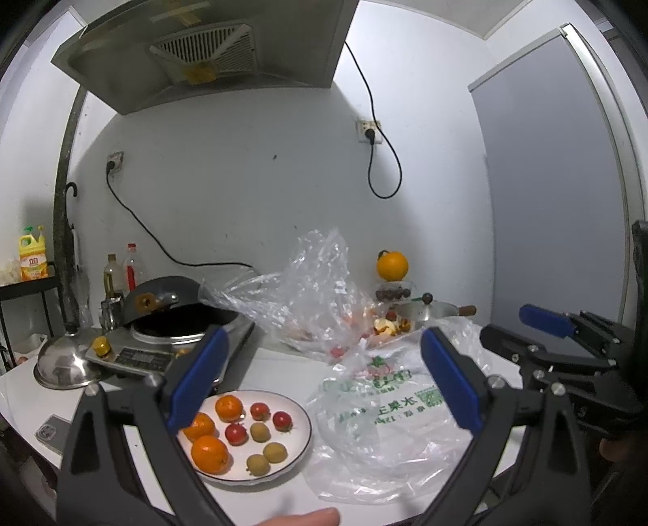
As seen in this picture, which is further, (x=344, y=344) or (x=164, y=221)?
(x=164, y=221)

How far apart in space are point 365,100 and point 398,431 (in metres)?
0.99

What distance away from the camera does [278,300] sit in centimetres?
58.6

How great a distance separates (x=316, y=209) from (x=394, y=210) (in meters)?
0.27

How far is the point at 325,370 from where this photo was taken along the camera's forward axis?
45.2 cm

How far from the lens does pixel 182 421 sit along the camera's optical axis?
0.204 ft

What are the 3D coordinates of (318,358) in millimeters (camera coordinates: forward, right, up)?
(497, -8, -206)

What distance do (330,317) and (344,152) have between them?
569mm

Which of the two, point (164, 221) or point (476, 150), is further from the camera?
point (476, 150)

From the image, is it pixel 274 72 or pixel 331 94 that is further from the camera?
pixel 331 94

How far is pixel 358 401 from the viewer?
336 mm

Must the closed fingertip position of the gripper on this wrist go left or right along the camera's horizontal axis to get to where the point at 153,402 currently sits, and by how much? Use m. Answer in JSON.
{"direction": "left", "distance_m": 0.055}

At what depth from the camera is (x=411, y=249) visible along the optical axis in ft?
2.76

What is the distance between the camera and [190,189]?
0.73 metres

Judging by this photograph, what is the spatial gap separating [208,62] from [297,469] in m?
0.96

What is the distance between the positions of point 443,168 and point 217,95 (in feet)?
3.00

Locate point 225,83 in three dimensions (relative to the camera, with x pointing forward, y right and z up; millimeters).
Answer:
(692, -357, 658)

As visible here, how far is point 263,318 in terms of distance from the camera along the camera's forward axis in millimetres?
534

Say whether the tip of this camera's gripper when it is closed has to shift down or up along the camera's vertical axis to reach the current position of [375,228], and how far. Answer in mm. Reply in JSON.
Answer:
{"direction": "up", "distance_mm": 146}

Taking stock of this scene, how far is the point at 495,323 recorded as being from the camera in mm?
666

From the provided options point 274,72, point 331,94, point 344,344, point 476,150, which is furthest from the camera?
point 476,150

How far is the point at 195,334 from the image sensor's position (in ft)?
1.34

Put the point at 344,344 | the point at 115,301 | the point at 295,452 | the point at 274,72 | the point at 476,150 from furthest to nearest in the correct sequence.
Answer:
the point at 476,150 > the point at 274,72 > the point at 115,301 > the point at 344,344 > the point at 295,452

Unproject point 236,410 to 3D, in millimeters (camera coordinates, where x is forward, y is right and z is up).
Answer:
(279, -117, -204)

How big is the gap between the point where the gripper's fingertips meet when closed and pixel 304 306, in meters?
0.37

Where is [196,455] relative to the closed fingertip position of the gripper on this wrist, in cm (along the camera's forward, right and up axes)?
(4.3, -13.1, -16.8)

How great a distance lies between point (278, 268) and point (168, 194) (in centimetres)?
47.4
